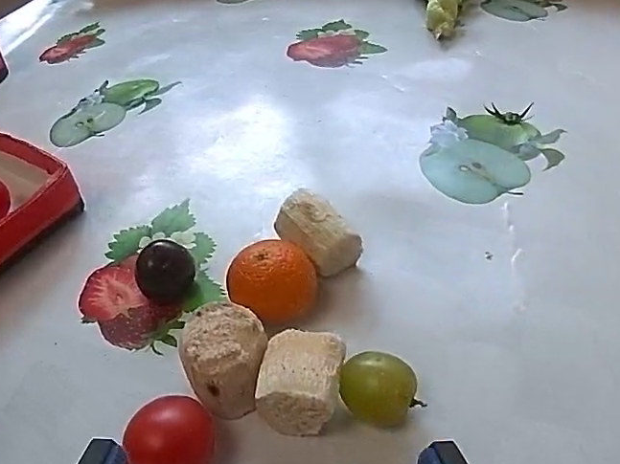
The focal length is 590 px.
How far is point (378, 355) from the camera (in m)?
0.204
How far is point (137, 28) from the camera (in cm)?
52.0
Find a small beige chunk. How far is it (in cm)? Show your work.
Location: (299, 376)
Opposite edges: (290, 434), (306, 331)
Span in pixels = √((306 - 290)² + (434 - 331)²) = 104 px
Real span ≈ 3.7 cm
Distance = focal length · real span / span in pixels = 590 · 3.7 / 104 = 21.0 cm
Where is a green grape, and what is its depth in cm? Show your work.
Location: (378, 385)
Opposite edges: (349, 358), (406, 415)
Span in pixels = √((406 - 349)² + (415 - 358)²) = 81 px
Real span ≈ 2.8 cm
Distance = focal length · real span / span in pixels = 590 · 2.8 / 81 = 20.4 cm
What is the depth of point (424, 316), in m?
0.239
